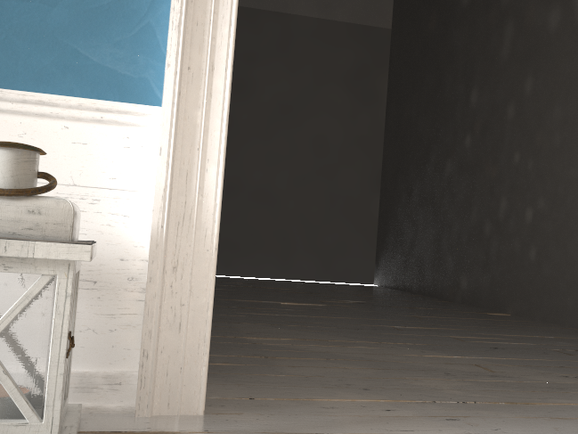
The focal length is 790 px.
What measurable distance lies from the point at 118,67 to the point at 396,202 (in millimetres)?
5940

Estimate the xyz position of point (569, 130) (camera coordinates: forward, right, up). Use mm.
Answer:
(4400, 1609, 496)

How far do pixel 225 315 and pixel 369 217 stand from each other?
440 cm

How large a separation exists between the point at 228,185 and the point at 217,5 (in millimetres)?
6079

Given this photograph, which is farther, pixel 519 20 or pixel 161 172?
pixel 519 20

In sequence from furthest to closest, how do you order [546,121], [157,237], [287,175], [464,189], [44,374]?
[287,175], [464,189], [546,121], [157,237], [44,374]

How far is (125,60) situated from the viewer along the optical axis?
158 cm

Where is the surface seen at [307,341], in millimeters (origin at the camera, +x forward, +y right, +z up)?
(2859, 69, -449)

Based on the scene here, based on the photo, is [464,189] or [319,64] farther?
[319,64]

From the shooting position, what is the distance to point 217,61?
1.59m

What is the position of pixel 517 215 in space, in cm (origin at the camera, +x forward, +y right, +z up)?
(495, 147, 1)

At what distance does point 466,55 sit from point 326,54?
215 centimetres

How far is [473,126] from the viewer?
574cm

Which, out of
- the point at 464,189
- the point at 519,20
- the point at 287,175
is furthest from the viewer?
the point at 287,175

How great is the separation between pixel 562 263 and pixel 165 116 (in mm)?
3382

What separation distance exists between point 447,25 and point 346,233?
2383 mm

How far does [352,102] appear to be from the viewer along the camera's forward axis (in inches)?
311

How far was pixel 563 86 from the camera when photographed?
4504 mm

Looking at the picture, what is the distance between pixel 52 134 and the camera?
155cm

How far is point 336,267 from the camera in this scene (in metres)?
7.84

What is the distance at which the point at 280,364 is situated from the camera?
2.30 m

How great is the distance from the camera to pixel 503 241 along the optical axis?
5117 millimetres

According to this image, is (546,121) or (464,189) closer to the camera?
(546,121)
